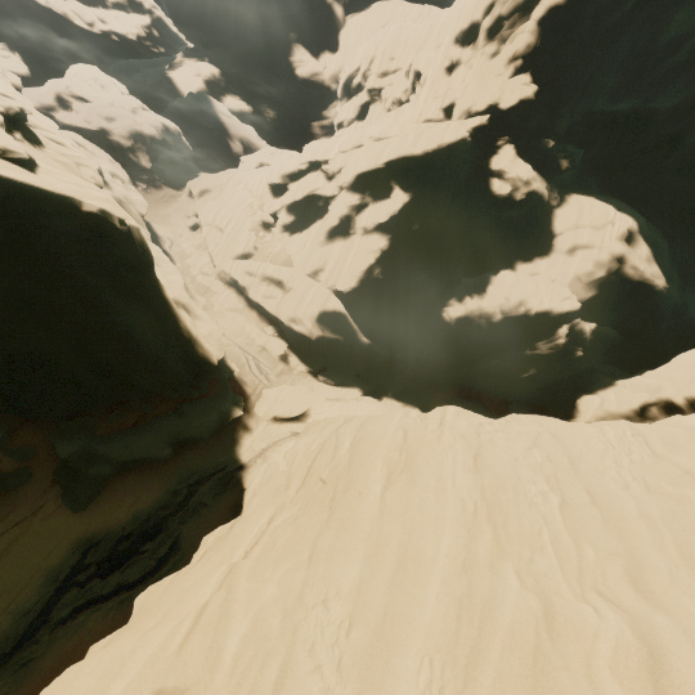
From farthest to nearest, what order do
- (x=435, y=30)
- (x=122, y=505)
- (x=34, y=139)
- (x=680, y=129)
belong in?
1. (x=435, y=30)
2. (x=680, y=129)
3. (x=34, y=139)
4. (x=122, y=505)

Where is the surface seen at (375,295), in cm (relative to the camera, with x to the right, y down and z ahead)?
(219, -410, 3328)

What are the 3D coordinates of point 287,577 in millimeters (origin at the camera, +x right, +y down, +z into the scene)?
(-1335, 5127, 8890)

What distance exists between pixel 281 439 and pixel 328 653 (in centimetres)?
1675

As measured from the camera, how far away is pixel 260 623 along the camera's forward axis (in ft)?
26.0

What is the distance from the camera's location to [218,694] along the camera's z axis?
7.04 metres

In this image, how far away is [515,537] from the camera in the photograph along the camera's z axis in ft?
32.3

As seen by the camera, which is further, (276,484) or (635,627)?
(276,484)

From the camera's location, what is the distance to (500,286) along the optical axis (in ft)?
100

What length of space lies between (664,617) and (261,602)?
7.84 meters

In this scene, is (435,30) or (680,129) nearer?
(680,129)

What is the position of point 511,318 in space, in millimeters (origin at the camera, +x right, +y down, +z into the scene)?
(11942, -2042, 30455)

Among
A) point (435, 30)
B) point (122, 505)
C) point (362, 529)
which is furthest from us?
point (435, 30)

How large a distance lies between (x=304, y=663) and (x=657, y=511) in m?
9.35

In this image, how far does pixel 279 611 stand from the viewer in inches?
321

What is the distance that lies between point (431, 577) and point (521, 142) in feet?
116

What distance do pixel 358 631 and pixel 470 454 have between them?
613cm

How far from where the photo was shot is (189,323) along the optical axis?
24.0 m

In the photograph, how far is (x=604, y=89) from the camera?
122 feet

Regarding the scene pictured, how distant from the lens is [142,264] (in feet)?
65.4

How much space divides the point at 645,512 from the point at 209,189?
148 feet

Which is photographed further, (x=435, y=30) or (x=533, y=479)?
(x=435, y=30)

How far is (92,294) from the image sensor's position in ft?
55.9
